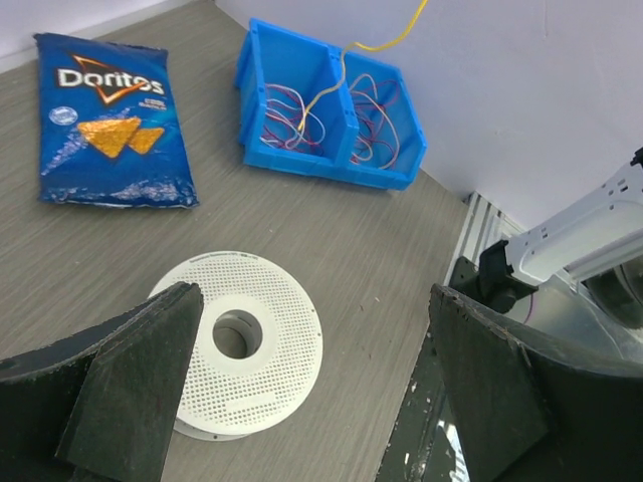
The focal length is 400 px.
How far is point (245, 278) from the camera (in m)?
0.458
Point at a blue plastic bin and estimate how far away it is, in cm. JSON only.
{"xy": [277, 55], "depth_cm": 69.7}
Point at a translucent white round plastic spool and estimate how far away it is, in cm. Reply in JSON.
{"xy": [235, 399], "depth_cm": 38.8}
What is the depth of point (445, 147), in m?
0.851
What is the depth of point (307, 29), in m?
0.813
